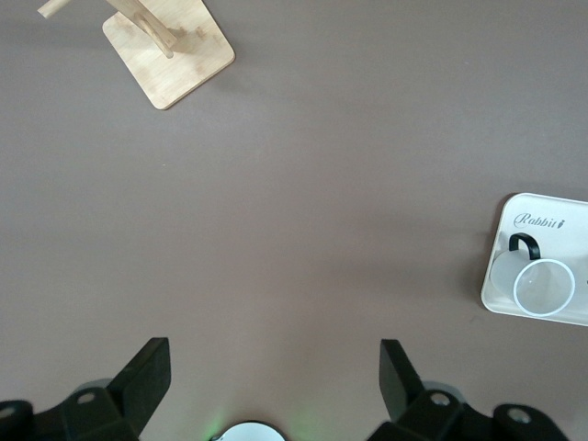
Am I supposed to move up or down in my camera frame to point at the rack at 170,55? Head up to aim at the rack at 170,55.
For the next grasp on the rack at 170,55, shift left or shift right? Hmm, left.
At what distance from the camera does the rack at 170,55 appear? That's 44.3 cm.
